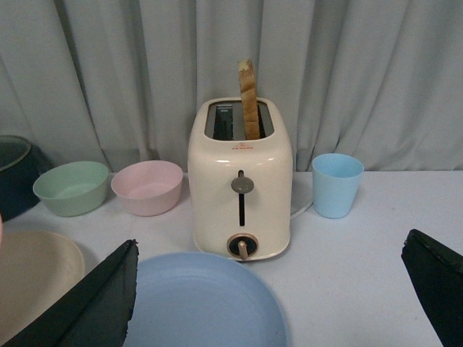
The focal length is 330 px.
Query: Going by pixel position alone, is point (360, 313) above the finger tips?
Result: No
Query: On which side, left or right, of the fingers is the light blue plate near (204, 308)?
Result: Left
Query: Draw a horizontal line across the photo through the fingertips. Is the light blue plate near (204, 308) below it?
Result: Yes
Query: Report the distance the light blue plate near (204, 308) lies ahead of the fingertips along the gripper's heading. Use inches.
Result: 6.7 inches
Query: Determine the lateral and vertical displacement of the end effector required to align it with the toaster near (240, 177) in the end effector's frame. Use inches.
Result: Right by 0.1 inches / down by 4.7 inches
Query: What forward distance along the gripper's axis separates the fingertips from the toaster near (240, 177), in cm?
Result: 23.1 centimeters
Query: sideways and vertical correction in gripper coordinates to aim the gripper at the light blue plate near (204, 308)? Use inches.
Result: Left by 1.6 inches / down by 10.2 inches
